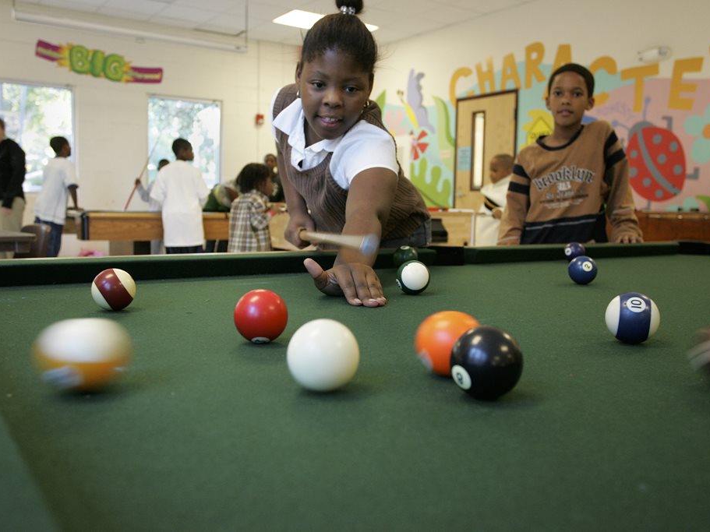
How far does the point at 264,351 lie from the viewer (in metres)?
1.14

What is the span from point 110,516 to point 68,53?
9.12m

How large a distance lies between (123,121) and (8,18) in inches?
71.0

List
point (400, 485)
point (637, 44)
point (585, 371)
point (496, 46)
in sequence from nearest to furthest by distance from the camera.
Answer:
point (400, 485)
point (585, 371)
point (637, 44)
point (496, 46)

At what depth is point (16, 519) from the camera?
45 cm

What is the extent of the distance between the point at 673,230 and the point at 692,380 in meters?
4.97

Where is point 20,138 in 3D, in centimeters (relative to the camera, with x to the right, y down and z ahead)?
(-436, -167, 817)

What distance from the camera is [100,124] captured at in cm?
861

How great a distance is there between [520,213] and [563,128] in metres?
0.51

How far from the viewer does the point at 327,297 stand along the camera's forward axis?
1.76m

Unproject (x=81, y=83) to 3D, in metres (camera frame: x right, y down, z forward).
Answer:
(-3.68, -2.45, 8.41)

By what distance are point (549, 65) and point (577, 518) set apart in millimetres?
7469

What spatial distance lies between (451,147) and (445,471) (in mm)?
8423

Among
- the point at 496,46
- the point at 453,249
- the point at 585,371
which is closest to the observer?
the point at 585,371

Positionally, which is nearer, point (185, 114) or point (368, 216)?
point (368, 216)

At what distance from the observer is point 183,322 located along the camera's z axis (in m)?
1.37

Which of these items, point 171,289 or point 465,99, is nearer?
point 171,289

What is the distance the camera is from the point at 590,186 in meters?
3.30

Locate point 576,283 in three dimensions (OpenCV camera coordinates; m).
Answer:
(0.75, 0.06, 2.11)

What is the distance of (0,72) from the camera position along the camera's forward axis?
7.90 metres

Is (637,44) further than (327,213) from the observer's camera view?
Yes

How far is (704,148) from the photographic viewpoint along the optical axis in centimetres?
582

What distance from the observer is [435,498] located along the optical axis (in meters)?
0.56
